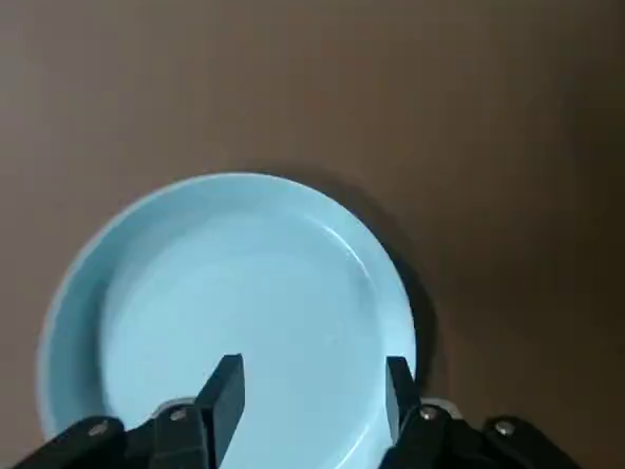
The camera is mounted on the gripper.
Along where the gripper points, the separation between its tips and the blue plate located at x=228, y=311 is 64 millimeters.
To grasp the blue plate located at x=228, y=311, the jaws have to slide left.
